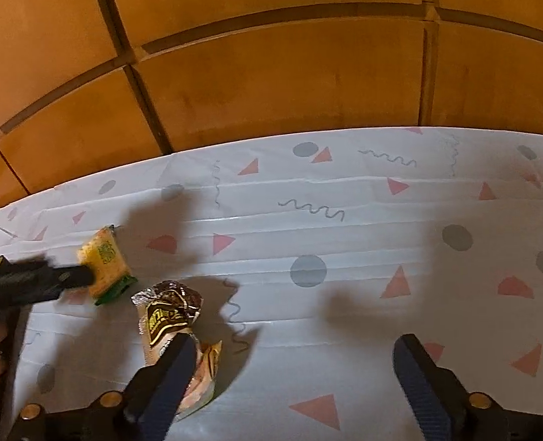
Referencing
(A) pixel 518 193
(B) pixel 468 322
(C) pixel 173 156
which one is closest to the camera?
(B) pixel 468 322

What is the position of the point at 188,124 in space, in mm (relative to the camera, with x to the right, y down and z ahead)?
(-121, -141, 421)

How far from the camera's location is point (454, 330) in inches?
7.44

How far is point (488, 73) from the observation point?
310 millimetres

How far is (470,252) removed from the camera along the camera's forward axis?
0.755ft

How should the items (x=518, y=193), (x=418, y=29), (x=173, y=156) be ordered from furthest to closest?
1. (x=173, y=156)
2. (x=418, y=29)
3. (x=518, y=193)

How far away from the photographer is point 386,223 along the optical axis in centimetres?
27.0

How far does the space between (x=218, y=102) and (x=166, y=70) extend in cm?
8.7

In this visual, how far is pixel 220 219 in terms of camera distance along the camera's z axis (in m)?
0.313

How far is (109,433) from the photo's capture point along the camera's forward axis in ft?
0.183

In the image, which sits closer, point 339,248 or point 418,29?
point 339,248

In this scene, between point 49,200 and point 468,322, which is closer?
point 468,322

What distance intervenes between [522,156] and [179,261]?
0.440 metres

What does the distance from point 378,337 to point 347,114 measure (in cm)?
30.2

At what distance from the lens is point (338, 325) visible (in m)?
0.214

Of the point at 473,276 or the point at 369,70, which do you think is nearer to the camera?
the point at 473,276

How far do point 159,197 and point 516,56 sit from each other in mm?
517

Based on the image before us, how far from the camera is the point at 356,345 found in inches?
7.87

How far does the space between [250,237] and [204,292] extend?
0.067m

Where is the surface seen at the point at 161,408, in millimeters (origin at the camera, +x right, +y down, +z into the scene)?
(-35, 56, 76)

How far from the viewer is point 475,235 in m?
0.241

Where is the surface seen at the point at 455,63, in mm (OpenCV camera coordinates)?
(233, -216, 313)

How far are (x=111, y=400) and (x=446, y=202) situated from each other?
312 millimetres
